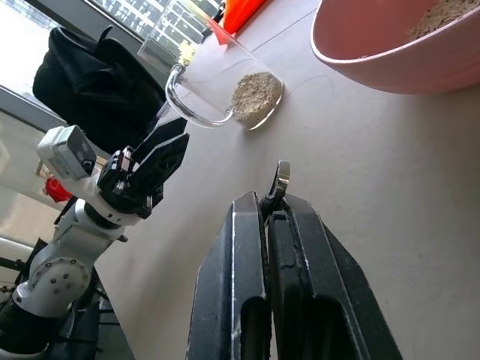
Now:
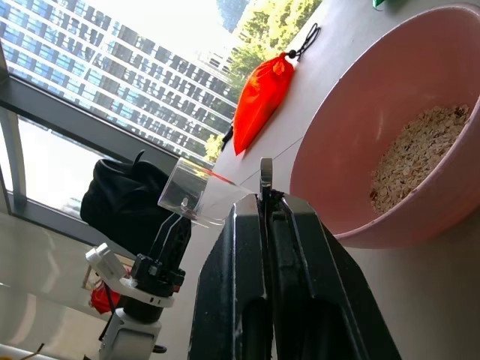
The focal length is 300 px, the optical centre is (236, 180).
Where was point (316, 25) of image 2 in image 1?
out of view
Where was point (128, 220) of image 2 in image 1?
[90, 104]
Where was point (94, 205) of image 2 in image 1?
[49, 81]
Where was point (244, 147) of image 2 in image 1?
[235, 29]
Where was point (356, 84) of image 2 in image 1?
out of view
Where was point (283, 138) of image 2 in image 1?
[285, 17]
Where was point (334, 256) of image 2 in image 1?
on the gripper
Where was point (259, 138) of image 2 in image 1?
[253, 21]
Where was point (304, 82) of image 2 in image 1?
out of view
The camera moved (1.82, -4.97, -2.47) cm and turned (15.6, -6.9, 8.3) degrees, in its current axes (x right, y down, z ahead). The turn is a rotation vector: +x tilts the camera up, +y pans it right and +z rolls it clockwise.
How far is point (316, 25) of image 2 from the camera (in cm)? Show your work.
Same point in image 1: out of view, so can't triangulate
Depth by eye ≈ 53.8 cm
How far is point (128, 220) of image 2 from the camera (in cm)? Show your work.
Same point in image 1: (90, 104)
Lens distortion: small
Corrected for the turn = (90, 104) rotated by (-15.6, 6.9, -8.3) degrees = (132, 206)
Disparity in y = 206 - 220 = -14 px
Pixels from centre = 206 - 180 = 26 px
Depth = (focal length · move down - pixels from centre · move ahead) / disparity = (300 · (-4.97) - 26 · (-2.47)) / (-14) = (-1491 - (-64.22)) / (-14) = -1426.78 / (-14) = 101.9 cm
